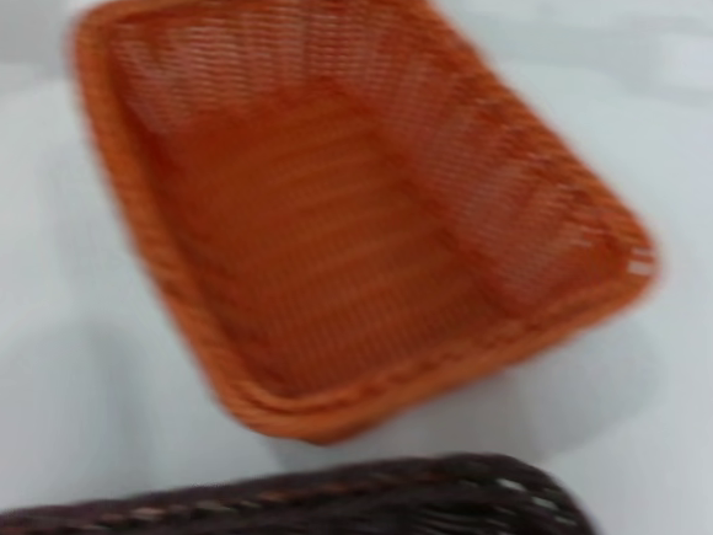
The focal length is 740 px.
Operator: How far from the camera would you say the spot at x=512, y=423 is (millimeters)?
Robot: 360 millimeters.
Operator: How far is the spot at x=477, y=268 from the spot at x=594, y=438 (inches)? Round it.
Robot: 4 inches.
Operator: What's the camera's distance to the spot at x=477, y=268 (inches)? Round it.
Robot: 17 inches.
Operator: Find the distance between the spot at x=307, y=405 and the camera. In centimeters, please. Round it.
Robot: 28 centimeters.
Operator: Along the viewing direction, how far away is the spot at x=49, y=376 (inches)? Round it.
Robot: 15 inches.
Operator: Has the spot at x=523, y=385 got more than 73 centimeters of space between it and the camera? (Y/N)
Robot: N.
